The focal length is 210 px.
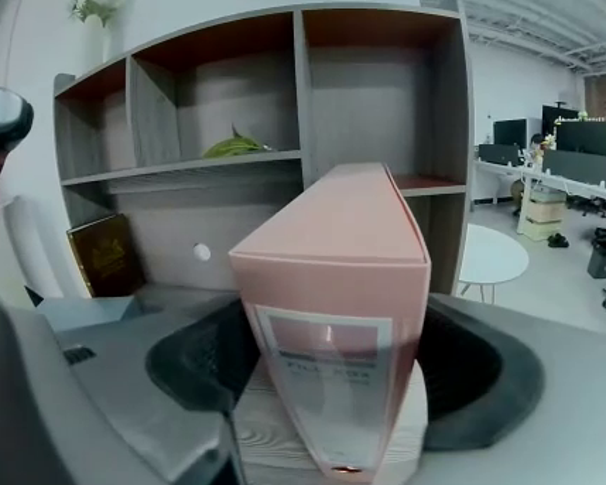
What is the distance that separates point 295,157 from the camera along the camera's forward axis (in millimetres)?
279

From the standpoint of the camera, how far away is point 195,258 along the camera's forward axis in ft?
1.818

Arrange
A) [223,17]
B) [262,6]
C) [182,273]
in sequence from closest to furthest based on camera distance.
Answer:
[223,17], [262,6], [182,273]

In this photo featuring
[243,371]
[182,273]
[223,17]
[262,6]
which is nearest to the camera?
[243,371]

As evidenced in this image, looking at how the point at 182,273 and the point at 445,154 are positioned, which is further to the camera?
the point at 182,273

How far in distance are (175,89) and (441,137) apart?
1.872ft

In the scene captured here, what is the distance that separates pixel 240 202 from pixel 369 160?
0.293 meters

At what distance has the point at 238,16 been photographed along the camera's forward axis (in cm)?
19.6

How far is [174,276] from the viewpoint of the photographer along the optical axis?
1.951 ft

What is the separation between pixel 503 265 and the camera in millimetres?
533

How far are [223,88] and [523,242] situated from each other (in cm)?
276.8

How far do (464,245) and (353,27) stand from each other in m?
0.414

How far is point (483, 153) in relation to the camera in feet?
7.215

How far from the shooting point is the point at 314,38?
0.867ft

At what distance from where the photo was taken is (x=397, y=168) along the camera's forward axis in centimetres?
38.4

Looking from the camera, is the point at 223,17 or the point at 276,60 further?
the point at 276,60

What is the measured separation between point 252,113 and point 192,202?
25.1 cm

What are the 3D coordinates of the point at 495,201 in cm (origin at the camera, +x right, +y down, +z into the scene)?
(312.1, -51.6, 259.7)

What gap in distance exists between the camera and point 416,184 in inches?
12.03

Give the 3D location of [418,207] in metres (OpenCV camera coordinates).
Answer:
(0.251, -0.069, 0.414)

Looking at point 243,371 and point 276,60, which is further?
point 276,60

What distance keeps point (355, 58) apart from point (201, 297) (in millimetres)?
667

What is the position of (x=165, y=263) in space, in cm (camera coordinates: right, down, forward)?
(-38.8, 7.3, 58.0)
